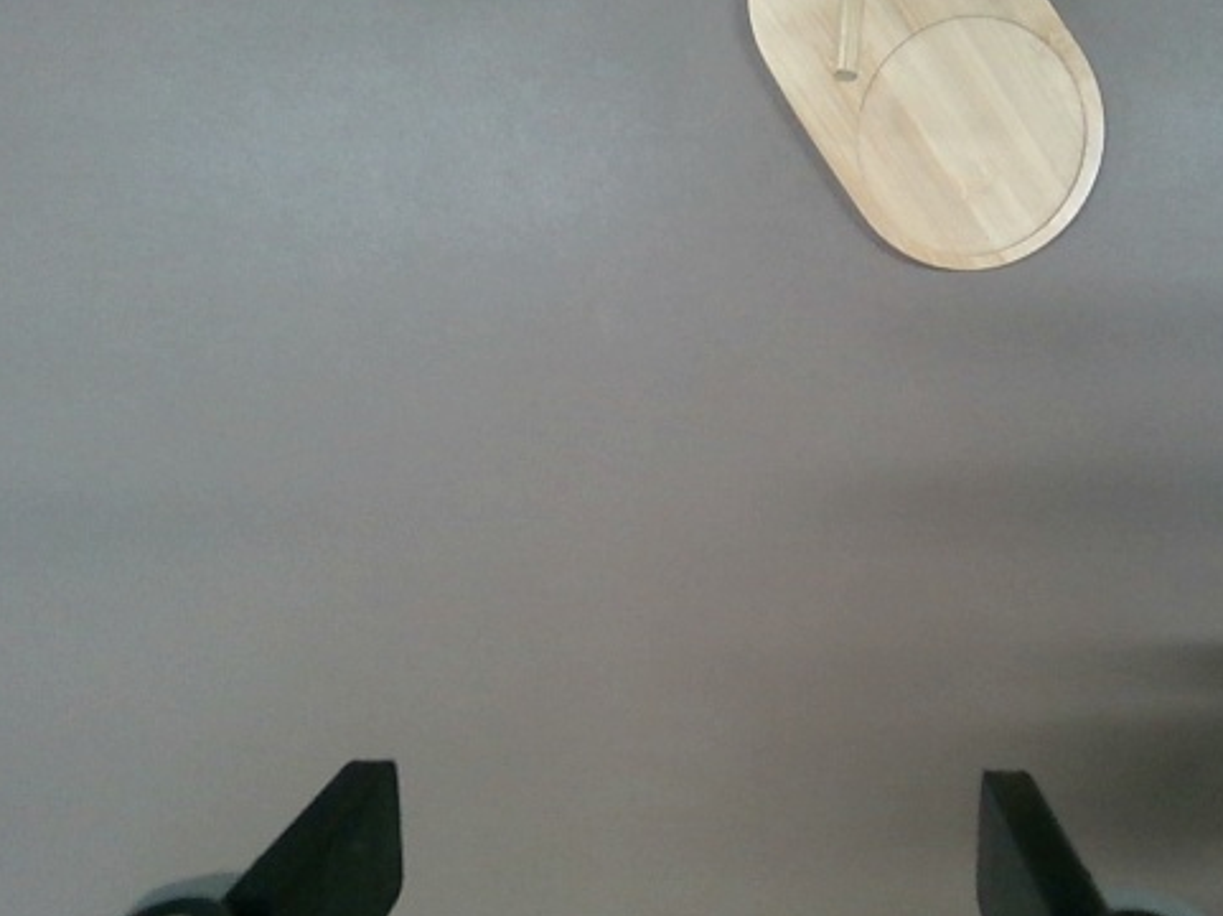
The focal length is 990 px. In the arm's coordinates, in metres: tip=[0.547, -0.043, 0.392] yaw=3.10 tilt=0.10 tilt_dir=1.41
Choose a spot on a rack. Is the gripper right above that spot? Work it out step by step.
Rack: pixel (949, 113)
Spot straight below the gripper: (742, 430)
Gap right in the image ≈ 0.111 m
Gap up in the image ≈ 0.168 m
Image right, in the arm's axes = (cos(yaw), sin(yaw)) = (cos(3.10), sin(3.10)) = (-0.999, 0.042)
Image up, in the arm's axes = (-sin(yaw), cos(yaw)) = (-0.042, -0.999)
Move = gap right × image right + gap up × image up = 0.111 × (-0.999, 0.042) + 0.168 × (-0.042, -0.999) = (-0.118, -0.163) m
Goal = tip + move = (0.547, -0.043) + (-0.118, -0.163) = (0.429, -0.206) m
Distance to move = √((-0.118)² + (-0.163)²) = 0.201 m
Lined up (within 0.02 m)? 0.201 ≥ 0.02, so no
